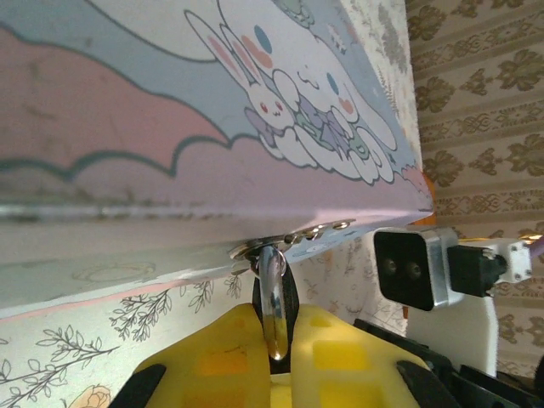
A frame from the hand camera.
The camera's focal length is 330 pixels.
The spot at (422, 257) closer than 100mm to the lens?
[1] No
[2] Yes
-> 1
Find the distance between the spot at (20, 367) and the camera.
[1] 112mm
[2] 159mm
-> 1
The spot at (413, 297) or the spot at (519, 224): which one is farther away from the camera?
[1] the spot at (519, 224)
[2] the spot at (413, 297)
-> 1
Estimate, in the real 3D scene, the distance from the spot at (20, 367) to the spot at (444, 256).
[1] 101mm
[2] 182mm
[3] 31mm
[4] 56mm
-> 2
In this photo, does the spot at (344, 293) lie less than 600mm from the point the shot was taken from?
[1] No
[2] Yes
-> 2
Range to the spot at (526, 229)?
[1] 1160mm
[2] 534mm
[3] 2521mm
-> 2
